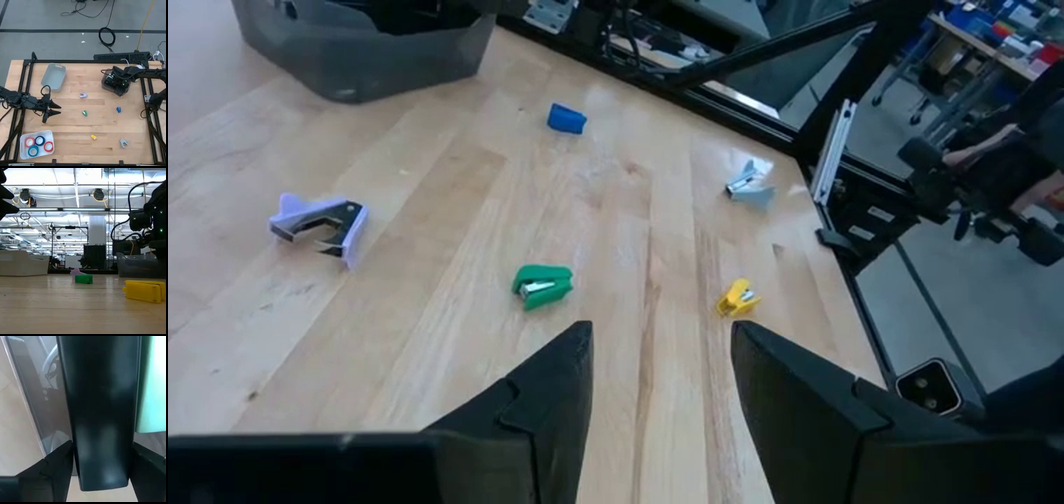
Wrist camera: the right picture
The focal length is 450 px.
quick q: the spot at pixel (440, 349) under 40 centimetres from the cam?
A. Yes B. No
A
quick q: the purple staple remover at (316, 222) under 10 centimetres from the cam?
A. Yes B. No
B
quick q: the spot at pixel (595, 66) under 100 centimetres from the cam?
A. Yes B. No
A
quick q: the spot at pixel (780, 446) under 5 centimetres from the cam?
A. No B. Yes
A
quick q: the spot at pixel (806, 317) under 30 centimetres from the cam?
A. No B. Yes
A
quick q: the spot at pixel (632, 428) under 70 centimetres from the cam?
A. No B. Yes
B
